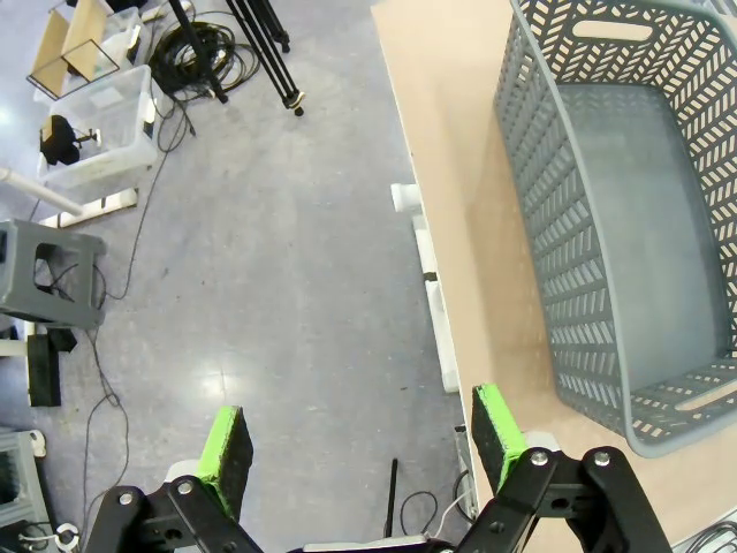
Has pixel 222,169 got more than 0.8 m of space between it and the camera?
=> Yes
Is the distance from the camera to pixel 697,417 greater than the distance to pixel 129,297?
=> No
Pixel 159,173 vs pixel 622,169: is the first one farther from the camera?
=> Yes
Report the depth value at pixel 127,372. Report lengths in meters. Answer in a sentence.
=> Judging by eye, pixel 127,372 is 1.24 m from the camera.
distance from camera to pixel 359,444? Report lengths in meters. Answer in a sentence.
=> In camera coordinates, pixel 359,444 has a depth of 1.13 m.
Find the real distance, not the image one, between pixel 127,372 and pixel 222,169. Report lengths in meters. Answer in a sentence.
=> The distance from pixel 127,372 to pixel 222,169 is 0.77 m.
